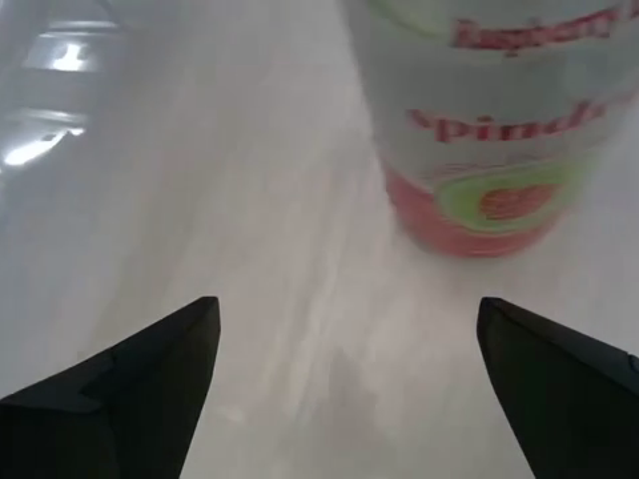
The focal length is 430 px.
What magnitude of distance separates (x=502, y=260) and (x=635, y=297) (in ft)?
0.142

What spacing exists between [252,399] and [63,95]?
0.224 m

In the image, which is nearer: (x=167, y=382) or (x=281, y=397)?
(x=167, y=382)

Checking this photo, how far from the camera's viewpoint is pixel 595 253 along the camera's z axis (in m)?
0.160

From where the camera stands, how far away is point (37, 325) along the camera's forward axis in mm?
210

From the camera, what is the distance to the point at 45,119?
25.8 cm

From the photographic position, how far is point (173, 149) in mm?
224

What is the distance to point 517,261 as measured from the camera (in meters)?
0.165

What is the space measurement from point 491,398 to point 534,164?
0.087 m

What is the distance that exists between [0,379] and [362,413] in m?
0.182

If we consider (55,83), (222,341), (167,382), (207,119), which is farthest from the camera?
(55,83)

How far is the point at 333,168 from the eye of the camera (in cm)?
19.7

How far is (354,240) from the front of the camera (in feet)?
0.602

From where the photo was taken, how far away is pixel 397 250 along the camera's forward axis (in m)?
0.178

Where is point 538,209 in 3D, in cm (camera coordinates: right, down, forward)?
(6.4, -0.9, 13.0)

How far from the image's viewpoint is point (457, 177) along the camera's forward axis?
0.115 m

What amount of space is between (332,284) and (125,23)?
22.1cm

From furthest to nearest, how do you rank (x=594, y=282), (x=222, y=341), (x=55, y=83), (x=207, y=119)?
(x=55, y=83), (x=207, y=119), (x=222, y=341), (x=594, y=282)

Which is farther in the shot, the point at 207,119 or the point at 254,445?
the point at 207,119

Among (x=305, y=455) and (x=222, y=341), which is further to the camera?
(x=222, y=341)

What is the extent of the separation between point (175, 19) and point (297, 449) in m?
0.247

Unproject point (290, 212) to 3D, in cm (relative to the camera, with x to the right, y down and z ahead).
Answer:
(-1.3, -1.2, 19.5)

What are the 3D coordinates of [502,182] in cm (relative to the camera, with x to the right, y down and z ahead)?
(4.7, -1.5, 11.4)
